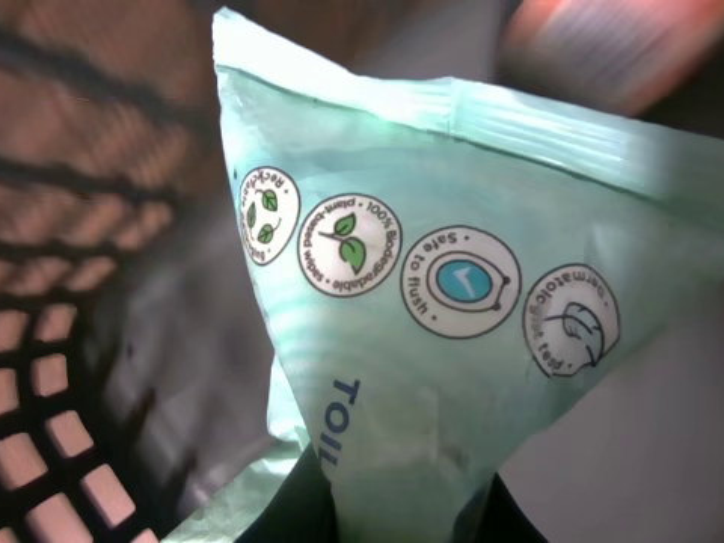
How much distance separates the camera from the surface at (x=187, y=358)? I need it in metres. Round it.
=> 0.24 m.
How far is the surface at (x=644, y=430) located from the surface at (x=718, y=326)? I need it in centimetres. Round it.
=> 5 cm.
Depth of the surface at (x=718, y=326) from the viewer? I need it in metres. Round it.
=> 0.18 m.
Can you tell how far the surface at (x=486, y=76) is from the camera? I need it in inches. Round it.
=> 7 in.
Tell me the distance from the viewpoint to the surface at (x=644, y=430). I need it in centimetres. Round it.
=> 19 cm.
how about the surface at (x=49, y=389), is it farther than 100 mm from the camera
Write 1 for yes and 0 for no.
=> 1
